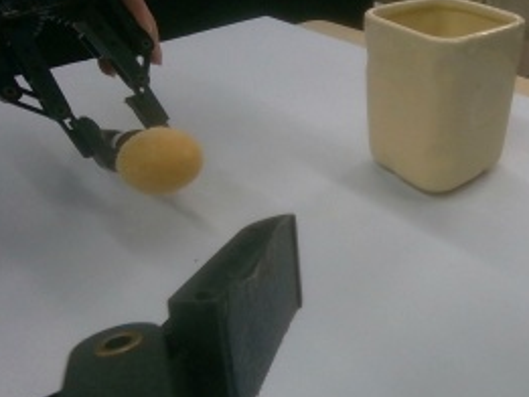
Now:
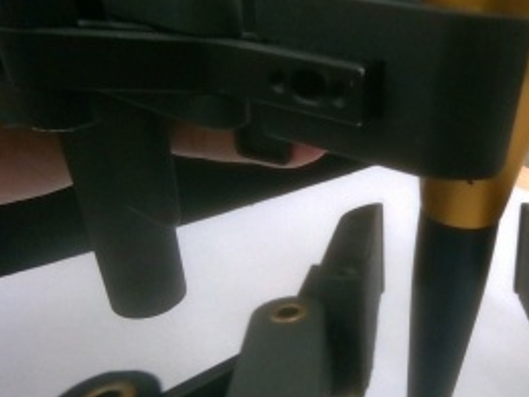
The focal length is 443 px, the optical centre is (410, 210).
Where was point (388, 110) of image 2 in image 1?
moved
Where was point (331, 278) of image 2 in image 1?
on the gripper
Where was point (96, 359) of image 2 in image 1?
out of view
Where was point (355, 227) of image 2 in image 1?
on the gripper
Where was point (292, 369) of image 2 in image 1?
on the gripper
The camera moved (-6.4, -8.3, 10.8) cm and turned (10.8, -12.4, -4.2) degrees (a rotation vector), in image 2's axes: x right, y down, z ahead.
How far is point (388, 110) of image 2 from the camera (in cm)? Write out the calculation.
Same point in image 1: it moved, so can't triangulate
Depth ≈ 5.2 cm
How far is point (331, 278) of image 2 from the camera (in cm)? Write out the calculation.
Same point in image 1: it moves with the camera, so can't triangulate
Depth ≈ 8.6 cm
